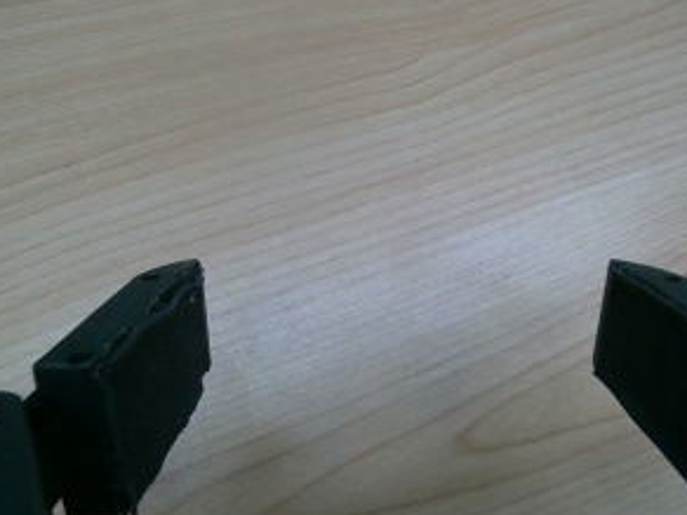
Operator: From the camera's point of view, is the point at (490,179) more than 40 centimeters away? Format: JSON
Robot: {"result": false}
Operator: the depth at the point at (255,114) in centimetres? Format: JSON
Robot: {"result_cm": 17.5}
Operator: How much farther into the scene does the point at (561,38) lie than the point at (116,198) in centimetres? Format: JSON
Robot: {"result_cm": 4.1}
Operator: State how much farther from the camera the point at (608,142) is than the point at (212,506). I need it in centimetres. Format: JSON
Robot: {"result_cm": 5.6}
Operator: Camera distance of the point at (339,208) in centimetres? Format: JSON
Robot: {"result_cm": 15.3}
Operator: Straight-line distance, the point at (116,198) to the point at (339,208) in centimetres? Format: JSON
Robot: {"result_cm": 6.8}
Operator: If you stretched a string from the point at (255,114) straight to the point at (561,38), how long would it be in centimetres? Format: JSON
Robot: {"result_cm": 12.3}
